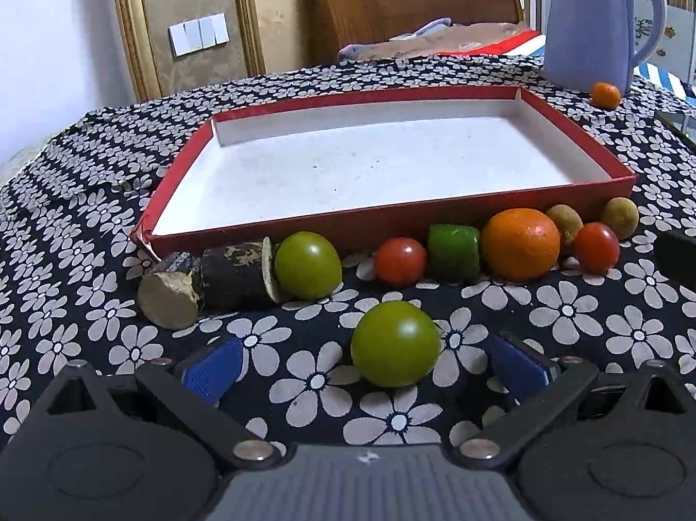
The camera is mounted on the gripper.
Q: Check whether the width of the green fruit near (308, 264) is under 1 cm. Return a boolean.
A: False
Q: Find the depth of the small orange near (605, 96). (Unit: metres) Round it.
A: Approximately 0.42 m.
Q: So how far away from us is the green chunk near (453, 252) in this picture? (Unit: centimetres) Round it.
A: Estimated at 19 cm.
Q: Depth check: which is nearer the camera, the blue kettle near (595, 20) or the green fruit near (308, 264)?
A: It's the green fruit.
